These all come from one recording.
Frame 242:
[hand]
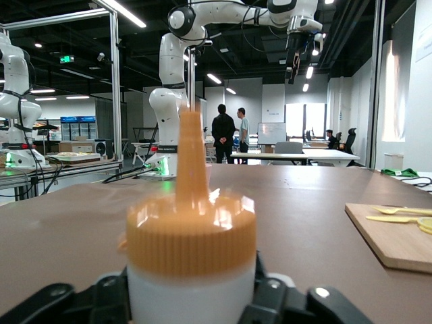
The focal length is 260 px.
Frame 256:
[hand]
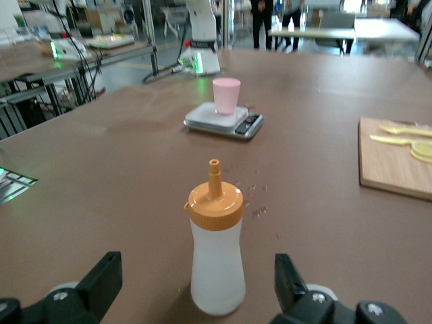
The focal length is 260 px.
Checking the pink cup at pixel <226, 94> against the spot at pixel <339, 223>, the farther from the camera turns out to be the pink cup at pixel <226, 94>.
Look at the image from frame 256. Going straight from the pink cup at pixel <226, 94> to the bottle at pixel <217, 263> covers 50.7 cm.
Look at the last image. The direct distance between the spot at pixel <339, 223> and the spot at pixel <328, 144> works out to 28.0 cm.
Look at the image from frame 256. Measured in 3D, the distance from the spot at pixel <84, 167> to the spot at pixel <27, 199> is 12.8 cm.
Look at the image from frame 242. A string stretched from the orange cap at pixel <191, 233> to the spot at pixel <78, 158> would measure 200.1 cm.
